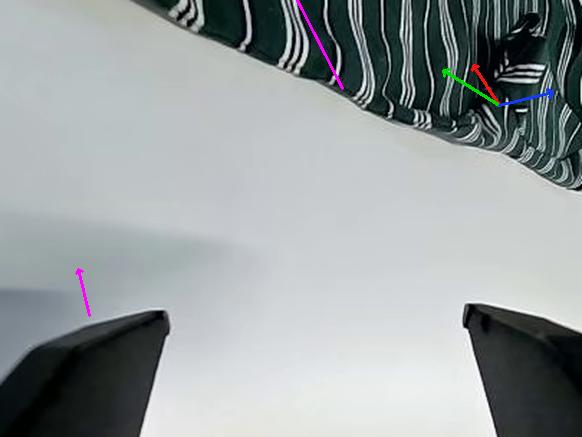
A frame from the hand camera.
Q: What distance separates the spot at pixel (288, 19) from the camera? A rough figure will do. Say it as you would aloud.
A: Sixteen centimetres
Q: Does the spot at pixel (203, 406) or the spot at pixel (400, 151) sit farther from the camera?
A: The spot at pixel (400, 151)
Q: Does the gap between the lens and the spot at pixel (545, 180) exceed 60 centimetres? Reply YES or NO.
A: NO
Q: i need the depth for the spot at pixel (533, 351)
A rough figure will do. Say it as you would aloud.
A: Seven centimetres
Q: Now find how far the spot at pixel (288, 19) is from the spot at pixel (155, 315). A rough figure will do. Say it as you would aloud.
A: Eleven centimetres
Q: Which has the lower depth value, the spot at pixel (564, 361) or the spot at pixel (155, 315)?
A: The spot at pixel (564, 361)
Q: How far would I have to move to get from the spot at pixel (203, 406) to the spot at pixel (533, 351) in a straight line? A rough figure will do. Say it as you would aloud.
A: Ten centimetres
